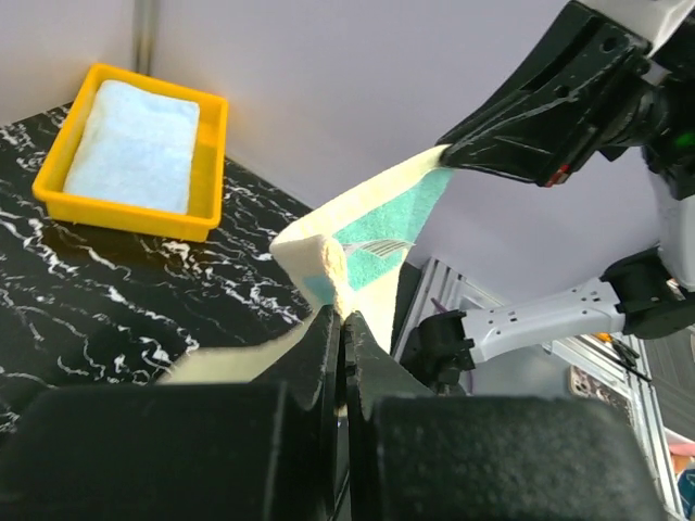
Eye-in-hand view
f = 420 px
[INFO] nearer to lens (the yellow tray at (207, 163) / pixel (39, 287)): pixel (39, 287)
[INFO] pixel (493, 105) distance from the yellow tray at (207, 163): 63 cm
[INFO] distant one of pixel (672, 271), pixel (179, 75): pixel (179, 75)
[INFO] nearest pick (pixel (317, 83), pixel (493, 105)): pixel (493, 105)
